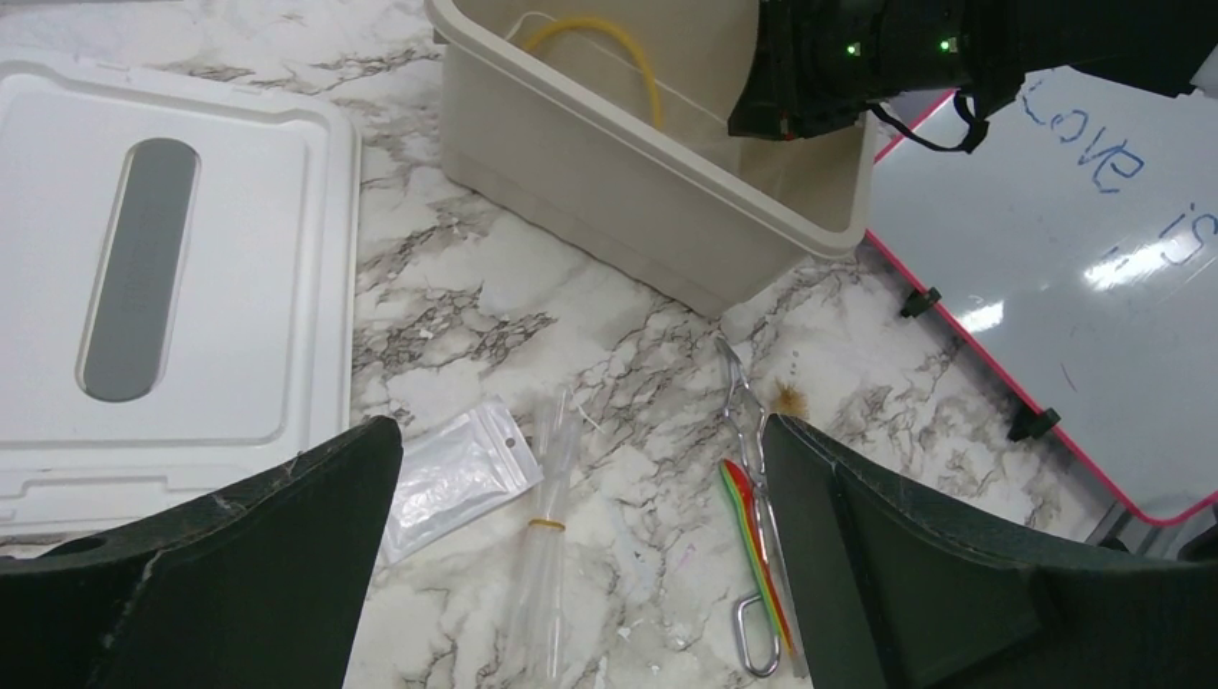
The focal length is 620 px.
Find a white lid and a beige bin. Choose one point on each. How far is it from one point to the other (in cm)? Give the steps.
White lid: pixel (191, 305), depth: about 34.2 cm
Beige bin: pixel (695, 207), depth: about 38.4 cm
Difference in the image plane: about 29.2 cm
Depth difference = 38.4 - 34.2 = 4.2 cm
Straight-line distance = sqrt(difference in the image plane^2 + depth difference^2) = sqrt(29.2^2 + 4.2^2) = 29.5 cm
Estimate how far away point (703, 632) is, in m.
0.390
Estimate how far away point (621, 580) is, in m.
0.384
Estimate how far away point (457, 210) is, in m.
0.453
